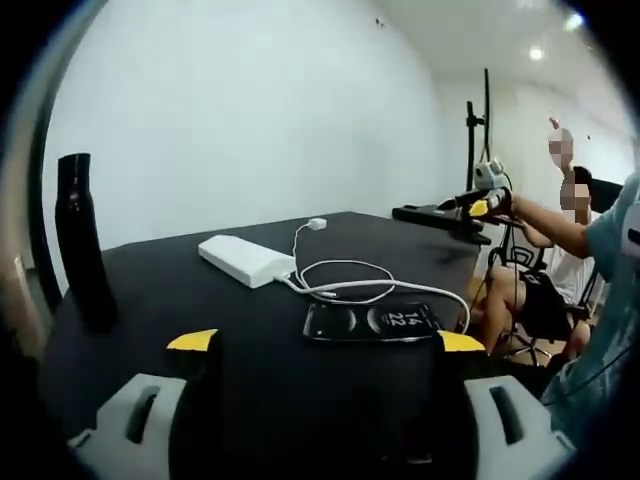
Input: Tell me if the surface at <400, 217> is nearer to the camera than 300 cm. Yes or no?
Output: yes
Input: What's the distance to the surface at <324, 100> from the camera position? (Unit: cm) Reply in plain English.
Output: The camera is separated from the surface at <324, 100> by 83.7 cm.
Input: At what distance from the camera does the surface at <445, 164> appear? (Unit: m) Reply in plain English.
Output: The surface at <445, 164> has a depth from the camera of 2.174 m.
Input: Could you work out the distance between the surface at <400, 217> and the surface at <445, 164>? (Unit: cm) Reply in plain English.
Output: Straight-line distance, the surface at <400, 217> to the surface at <445, 164>: 135.5 cm.
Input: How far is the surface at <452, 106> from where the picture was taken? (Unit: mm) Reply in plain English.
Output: In this image, the depth of the surface at <452, 106> is roughly 1835 mm.
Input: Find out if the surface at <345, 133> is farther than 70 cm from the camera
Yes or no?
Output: yes
